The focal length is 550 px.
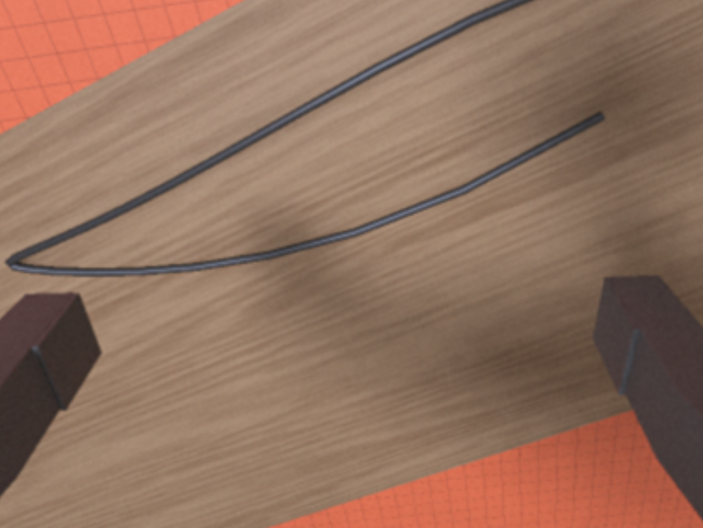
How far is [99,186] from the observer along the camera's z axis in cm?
18.2

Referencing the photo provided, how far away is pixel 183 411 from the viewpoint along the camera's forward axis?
24.4 centimetres

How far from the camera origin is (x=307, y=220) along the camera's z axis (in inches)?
7.35

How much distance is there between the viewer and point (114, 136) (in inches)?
6.75

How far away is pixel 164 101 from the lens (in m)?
0.164

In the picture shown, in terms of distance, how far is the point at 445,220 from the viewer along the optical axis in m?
0.184

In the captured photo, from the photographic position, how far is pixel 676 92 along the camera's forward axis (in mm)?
155

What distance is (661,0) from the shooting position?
0.458ft
